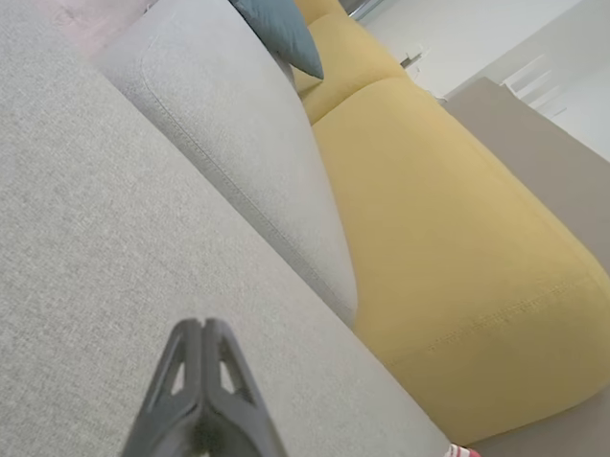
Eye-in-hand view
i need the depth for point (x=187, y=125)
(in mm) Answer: About 604 millimeters
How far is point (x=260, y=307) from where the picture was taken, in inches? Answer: About 14.0 inches
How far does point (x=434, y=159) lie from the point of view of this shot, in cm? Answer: About 114.0 centimeters
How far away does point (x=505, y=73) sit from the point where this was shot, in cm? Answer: About 195.9 centimeters
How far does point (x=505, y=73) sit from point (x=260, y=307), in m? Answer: About 1.869 meters
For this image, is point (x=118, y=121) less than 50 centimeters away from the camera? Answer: Yes
